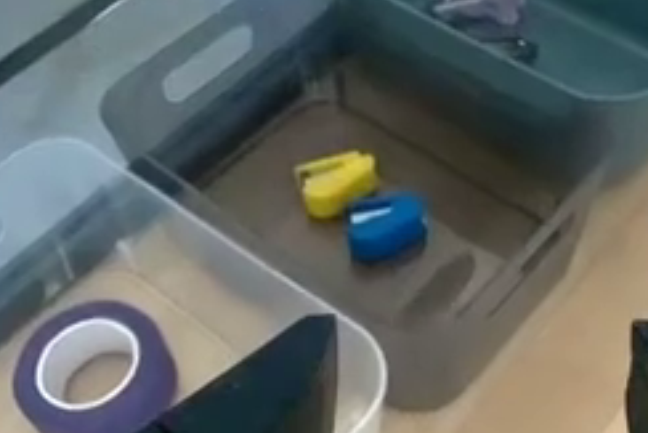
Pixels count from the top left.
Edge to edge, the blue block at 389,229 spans 40 millimeters.
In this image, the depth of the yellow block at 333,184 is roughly 422 millimeters.
